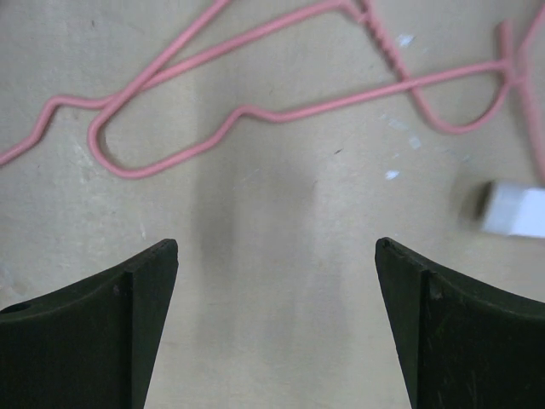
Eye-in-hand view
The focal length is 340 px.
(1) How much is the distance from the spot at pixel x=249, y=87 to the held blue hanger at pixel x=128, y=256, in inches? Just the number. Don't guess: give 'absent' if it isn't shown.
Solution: absent
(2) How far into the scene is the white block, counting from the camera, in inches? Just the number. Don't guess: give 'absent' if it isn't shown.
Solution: 7.5
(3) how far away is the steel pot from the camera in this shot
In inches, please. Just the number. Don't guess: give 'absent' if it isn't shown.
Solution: absent
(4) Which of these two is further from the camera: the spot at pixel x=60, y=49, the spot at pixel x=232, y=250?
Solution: spot at pixel x=232, y=250
